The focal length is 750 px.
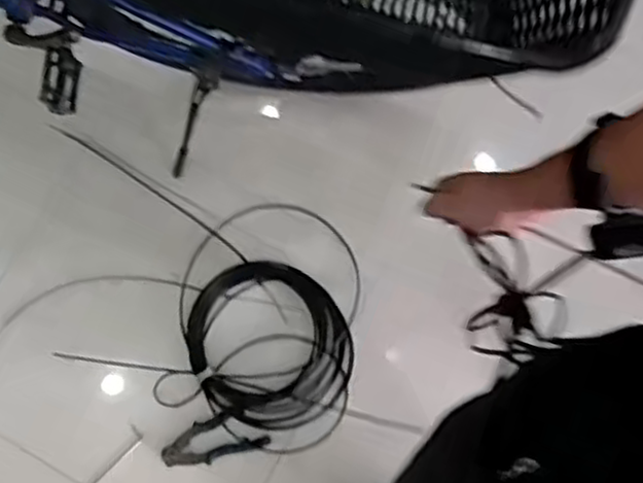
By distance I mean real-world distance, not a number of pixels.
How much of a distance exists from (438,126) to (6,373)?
2.891 ft

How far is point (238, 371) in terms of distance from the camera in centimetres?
131.7

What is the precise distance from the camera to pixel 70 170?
1.38m

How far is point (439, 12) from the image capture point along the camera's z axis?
702 mm

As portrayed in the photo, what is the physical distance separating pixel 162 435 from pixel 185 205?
415 millimetres

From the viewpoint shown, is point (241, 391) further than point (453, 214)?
Yes

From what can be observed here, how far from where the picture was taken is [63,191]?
4.480ft

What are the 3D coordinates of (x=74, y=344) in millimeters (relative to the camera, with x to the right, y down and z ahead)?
(-436, 182, 1312)

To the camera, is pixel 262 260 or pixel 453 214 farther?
pixel 262 260

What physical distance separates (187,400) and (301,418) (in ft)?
0.66

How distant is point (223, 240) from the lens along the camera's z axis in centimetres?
137.4

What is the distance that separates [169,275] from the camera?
136.5cm

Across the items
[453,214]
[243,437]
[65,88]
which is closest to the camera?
[453,214]

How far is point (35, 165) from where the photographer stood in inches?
53.55

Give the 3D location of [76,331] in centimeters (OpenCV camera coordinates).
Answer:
(-43.4, 15.9, 131.5)

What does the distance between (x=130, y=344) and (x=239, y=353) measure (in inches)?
7.64

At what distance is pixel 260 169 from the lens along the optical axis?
1.39 meters

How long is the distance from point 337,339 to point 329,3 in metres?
0.76

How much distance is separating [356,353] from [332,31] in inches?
28.62

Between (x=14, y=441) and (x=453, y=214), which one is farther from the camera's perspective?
(x=14, y=441)

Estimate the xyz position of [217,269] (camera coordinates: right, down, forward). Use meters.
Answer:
(-0.189, 0.051, 1.365)

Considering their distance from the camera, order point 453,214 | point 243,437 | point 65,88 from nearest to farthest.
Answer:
point 453,214, point 65,88, point 243,437

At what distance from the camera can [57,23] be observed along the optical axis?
1170mm
